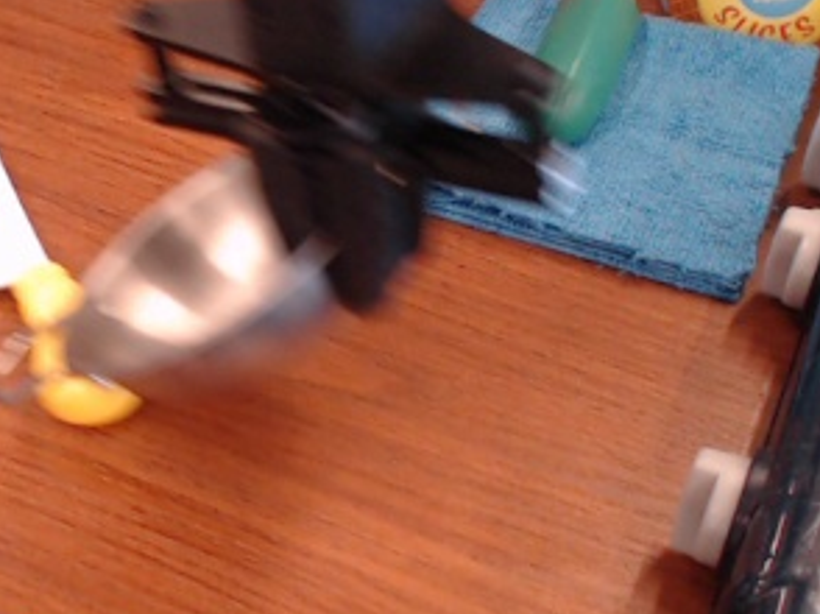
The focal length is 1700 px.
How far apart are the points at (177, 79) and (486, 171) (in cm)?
8.0
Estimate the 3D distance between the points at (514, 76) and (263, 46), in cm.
5.3
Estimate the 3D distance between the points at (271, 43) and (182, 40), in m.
0.03
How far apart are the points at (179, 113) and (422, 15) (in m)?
0.06
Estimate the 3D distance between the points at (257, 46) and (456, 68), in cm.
4.2
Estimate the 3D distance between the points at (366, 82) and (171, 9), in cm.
5.8
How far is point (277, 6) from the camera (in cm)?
34.6
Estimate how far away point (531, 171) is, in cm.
34.3
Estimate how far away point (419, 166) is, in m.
0.36
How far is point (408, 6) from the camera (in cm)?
35.4
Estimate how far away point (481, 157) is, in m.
0.35
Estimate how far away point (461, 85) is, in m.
0.34
